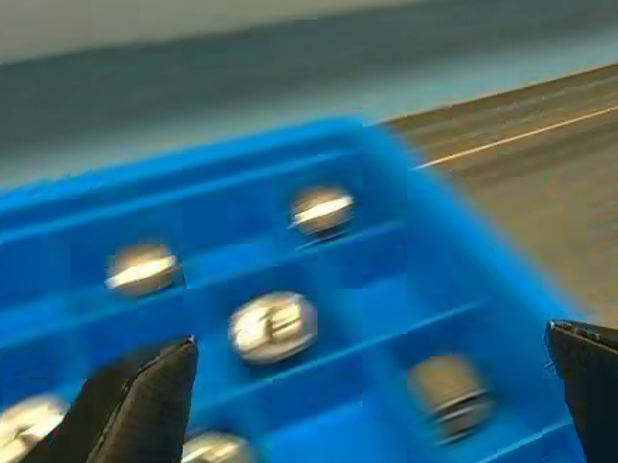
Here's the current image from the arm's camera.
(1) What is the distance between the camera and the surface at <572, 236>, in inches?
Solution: 12.8 inches.
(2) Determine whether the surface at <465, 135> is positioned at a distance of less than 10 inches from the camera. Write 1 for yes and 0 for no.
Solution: 0
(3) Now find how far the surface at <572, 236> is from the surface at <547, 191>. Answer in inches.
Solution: 1.7 inches.
